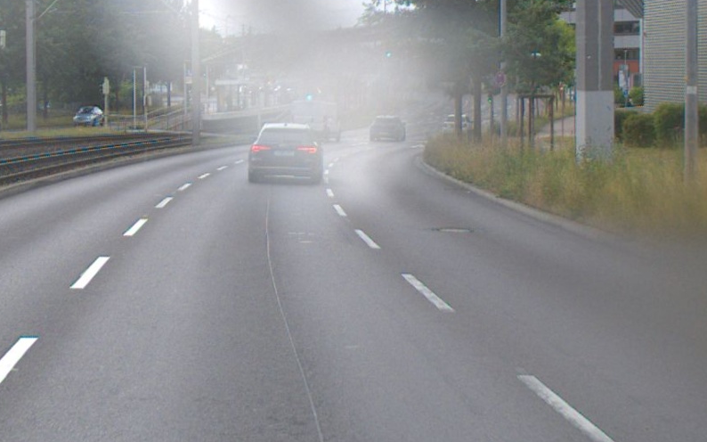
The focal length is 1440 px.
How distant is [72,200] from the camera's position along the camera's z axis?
25.6 metres

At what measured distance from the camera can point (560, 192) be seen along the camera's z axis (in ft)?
80.5

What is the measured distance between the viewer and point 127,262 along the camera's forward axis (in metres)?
15.4

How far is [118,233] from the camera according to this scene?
19081mm

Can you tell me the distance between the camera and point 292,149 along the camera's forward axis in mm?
33850

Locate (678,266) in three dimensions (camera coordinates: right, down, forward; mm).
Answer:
(3659, 476, 16565)

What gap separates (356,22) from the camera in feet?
160

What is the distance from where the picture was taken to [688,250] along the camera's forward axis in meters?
16.8

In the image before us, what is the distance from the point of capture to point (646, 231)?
18.9 meters

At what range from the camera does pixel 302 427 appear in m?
7.48
